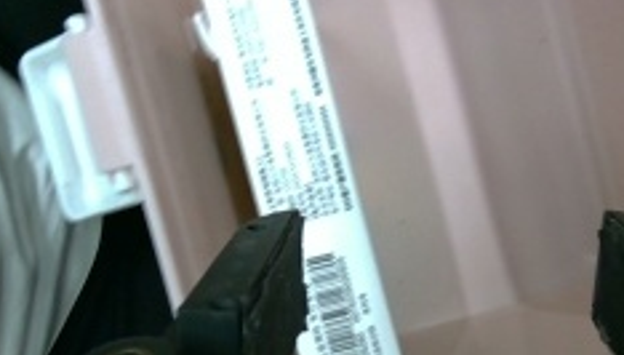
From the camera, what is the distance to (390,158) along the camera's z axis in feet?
0.848

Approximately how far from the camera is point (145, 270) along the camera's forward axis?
1.218 ft

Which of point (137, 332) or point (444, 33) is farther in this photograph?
point (137, 332)

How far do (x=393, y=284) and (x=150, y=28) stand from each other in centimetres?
14.5

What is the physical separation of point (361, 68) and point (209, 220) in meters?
0.122

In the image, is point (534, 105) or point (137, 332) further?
point (137, 332)

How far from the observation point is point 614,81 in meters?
0.212

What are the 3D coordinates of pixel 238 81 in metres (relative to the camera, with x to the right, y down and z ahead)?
(-0.020, -0.026, 0.168)

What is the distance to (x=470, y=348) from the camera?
0.681ft

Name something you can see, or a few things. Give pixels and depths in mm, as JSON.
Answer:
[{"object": "white carton", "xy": [294, 148], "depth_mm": 166}, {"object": "pink box", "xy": [502, 337], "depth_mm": 211}]

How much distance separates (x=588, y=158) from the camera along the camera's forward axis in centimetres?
24.4

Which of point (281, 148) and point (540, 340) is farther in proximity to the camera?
point (540, 340)

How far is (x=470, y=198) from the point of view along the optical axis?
252 millimetres

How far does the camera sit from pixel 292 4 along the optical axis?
16.8cm

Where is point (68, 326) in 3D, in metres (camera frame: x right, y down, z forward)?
(-0.143, 0.090, 0.362)

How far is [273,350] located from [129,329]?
308mm

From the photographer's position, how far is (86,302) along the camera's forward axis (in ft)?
1.202

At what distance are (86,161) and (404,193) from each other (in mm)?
136
